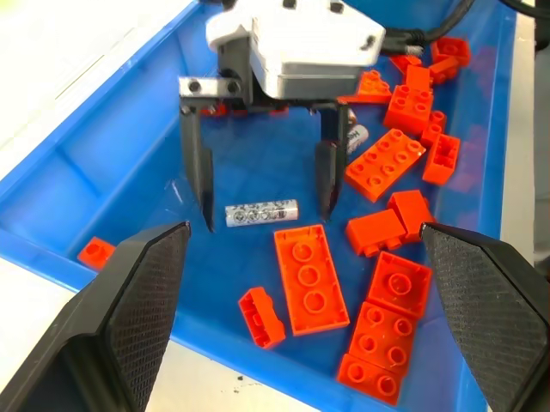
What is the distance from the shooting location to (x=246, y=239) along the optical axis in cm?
20.8

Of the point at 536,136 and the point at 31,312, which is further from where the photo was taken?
the point at 536,136

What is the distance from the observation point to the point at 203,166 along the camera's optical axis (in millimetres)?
179

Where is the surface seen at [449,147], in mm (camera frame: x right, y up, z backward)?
(117, 41, -225)

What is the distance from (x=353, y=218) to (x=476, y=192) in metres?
0.07

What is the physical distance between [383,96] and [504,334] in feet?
0.75

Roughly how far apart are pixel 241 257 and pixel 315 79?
11.6cm

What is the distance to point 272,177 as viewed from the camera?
0.23 m

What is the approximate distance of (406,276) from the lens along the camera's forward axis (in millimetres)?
182

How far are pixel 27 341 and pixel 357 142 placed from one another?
231 millimetres

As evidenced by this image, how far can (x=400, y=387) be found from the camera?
156mm

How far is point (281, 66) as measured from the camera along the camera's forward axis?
11.4 centimetres

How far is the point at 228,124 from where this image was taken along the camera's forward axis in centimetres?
25.8

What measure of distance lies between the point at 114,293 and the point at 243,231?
151mm

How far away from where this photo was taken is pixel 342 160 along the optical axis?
0.626 feet

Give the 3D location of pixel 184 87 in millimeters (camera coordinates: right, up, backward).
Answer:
(-42, 58, -160)

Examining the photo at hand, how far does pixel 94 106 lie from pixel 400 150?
19.4 centimetres

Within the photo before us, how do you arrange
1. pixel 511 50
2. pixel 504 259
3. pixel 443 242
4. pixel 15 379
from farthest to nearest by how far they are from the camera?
pixel 511 50 → pixel 443 242 → pixel 504 259 → pixel 15 379

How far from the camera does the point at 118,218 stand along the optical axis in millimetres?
215

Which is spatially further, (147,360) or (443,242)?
(443,242)

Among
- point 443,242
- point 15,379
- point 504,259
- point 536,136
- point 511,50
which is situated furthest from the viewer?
point 536,136

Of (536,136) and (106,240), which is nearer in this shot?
(106,240)

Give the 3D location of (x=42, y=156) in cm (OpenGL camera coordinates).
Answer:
(-11.5, 2.6, -16.7)
